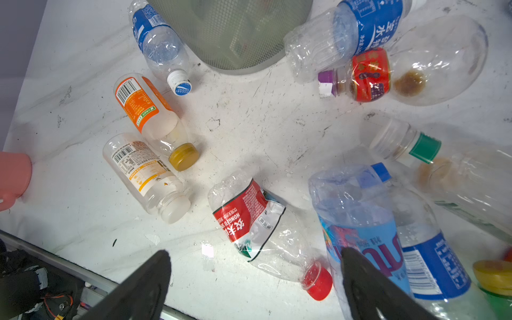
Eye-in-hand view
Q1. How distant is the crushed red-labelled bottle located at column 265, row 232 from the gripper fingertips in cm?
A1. 11.6 centimeters.

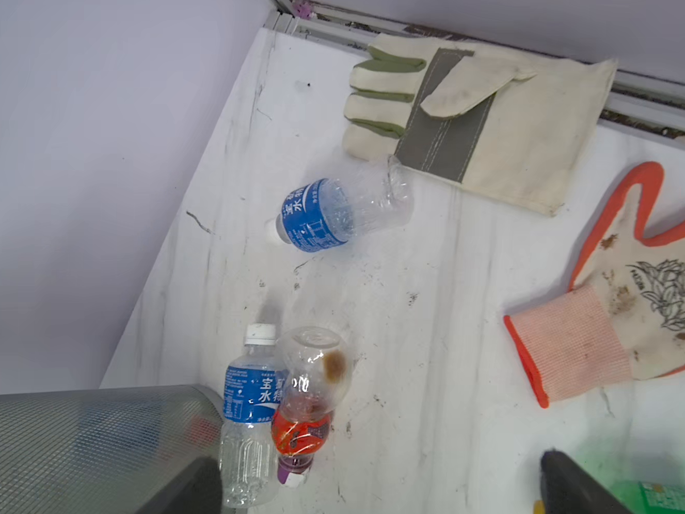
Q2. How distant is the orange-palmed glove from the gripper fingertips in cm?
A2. 24.4 centimeters.

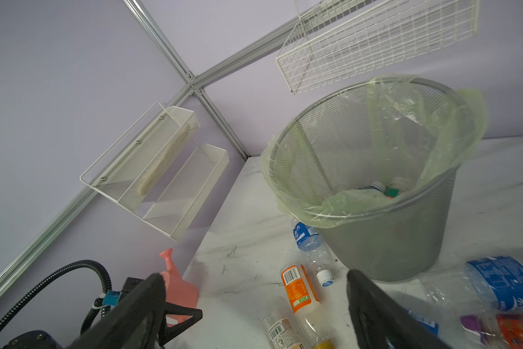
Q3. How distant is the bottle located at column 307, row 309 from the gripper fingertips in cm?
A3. 37.7 centimeters.

